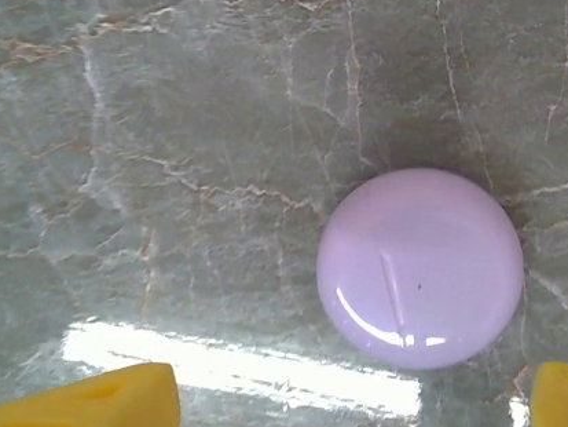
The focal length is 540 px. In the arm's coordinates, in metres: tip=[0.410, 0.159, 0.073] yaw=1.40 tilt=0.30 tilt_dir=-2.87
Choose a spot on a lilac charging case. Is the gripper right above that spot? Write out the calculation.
Lilac charging case: pixel (420, 267)
Spot straight below the gripper: (372, 307)
Offset right in the image ≈ 0.010 m
Offset up in the image ≈ 0.010 m
Image right, in the arm's axes = (cos(yaw), sin(yaw)) = (cos(1.40), sin(1.40)) = (0.170, 0.985)
Image up, in the arm's axes = (-sin(yaw), cos(yaw)) = (-0.985, 0.170)
Move = offset right × image right + offset up × image up = 0.010 × (0.170, 0.985) + 0.010 × (-0.985, 0.170) = (-0.008, 0.012) m
New position = tip + move = (0.410, 0.159) + (-0.008, 0.012) = (0.402, 0.171) m
Distance to move = √((-0.008)² + 0.012²) = 0.014 m
Lined up (within 0.02 m)? 0.014 < 0.02, so yes
